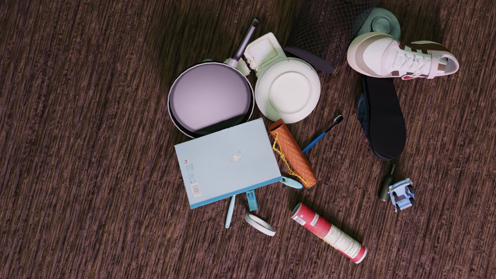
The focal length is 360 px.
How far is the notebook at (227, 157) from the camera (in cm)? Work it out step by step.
Opposite edges: (182, 177), (272, 148)
Real span parallel to the image plane ~ 25.2 cm
Span in pixels = sqrt((272 - 182)**2 + (177 - 148)**2) = 95 px
Distance = focal length * real span / span in pixels = 360 * 25.2 / 95 = 95.5 cm
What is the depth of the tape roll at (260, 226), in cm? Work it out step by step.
Opposite edges: (245, 215), (275, 234)
Real span parallel to the image plane ~ 9.6 cm
Span in pixels = sqrt((275 - 245)**2 + (234 - 215)**2) = 36 px
Distance = focal length * real span / span in pixels = 360 * 9.6 / 36 = 96.0 cm
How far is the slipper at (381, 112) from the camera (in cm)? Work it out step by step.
Opposite edges: (366, 76), (390, 159)
Real span parallel to the image plane ~ 23.5 cm
Span in pixels = sqrt((390 - 366)**2 + (159 - 76)**2) = 86 px
Distance = focal length * real span / span in pixels = 360 * 23.5 / 86 = 98.4 cm
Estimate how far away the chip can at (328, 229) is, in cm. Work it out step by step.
Opposite edges: (294, 208), (364, 257)
Real span parallel to the image plane ~ 23.3 cm
Span in pixels = sqrt((364 - 294)**2 + (257 - 208)**2) = 85 px
Distance = focal length * real span / span in pixels = 360 * 23.3 / 85 = 98.7 cm
